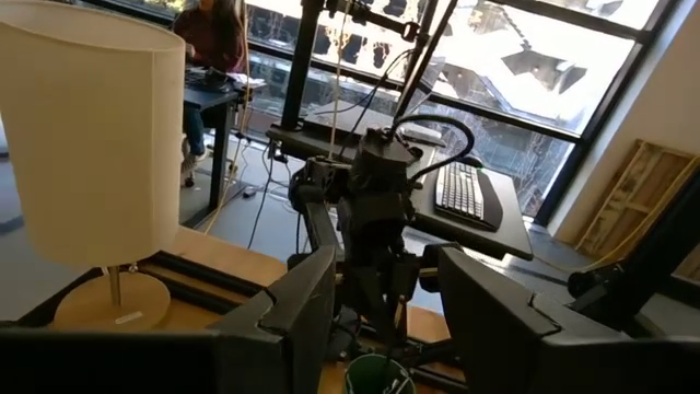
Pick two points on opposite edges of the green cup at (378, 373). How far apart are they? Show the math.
Physical span ≈ 7.7 cm
Edges: (345, 373), (409, 373)
Apparent span = 409 - 345 = 64 px
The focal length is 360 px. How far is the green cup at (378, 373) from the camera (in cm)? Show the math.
Depth = focal length · physical span / apparent span = 360 · 7.7 / 64 = 43.3 cm
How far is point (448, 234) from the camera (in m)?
0.929
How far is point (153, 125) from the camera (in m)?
0.351
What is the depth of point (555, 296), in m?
2.406
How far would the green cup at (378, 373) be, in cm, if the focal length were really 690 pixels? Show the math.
Depth = focal length · physical span / apparent span = 690 · 7.7 / 64 = 83.0 cm
